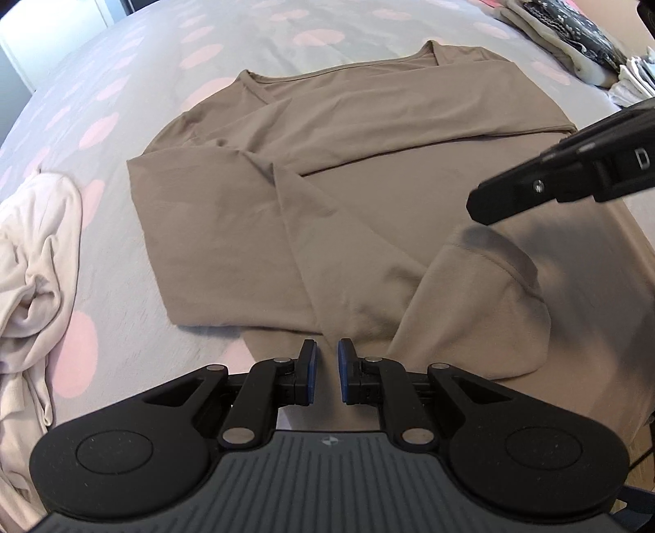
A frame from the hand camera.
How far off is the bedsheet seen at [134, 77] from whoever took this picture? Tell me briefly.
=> Looking through the camera, the bedsheet seen at [134, 77] is about 35.4 centimeters away.
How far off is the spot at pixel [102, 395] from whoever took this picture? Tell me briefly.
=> Looking through the camera, the spot at pixel [102, 395] is about 16.6 centimeters away.
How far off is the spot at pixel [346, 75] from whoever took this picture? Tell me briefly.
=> Looking through the camera, the spot at pixel [346, 75] is about 27.6 centimeters away.
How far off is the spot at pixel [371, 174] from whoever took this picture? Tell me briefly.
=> Looking through the camera, the spot at pixel [371, 174] is about 21.4 centimeters away.
